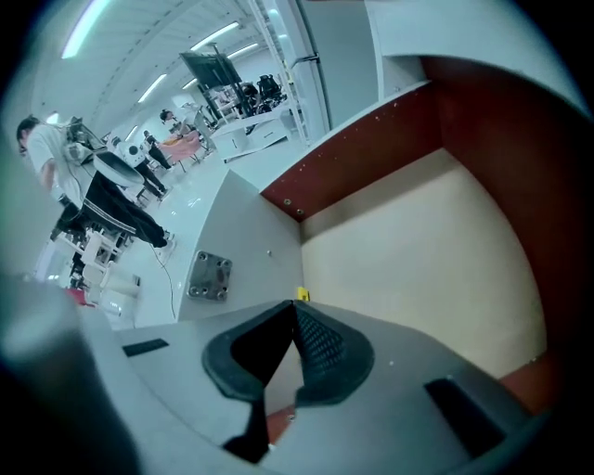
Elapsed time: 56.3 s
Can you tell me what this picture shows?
A wide-angle view past a dark gripper shows an open drawer-like compartment with reddish-brown sides and a pale bottom, with people and equipment in a bright white room behind it.
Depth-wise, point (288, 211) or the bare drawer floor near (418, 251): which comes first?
Pretty sure it's the bare drawer floor near (418, 251).
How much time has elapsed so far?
56.3 seconds
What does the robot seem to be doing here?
Possibly reaching into an open drawer
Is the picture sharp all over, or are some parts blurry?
Some parts are blurry, especially the lower left corner, and the edges are dark and distorted by the wide lens.
